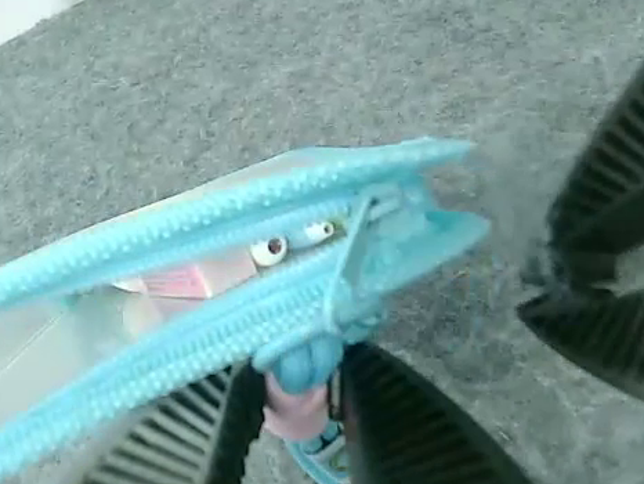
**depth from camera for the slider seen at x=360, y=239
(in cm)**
10.4 centimeters

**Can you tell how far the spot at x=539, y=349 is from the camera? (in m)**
0.231 meters

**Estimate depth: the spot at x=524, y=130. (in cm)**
28.5 centimeters

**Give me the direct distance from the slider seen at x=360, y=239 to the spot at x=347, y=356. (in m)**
0.025 meters

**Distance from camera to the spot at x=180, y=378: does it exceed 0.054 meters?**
yes

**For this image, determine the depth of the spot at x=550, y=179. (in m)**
0.268 meters

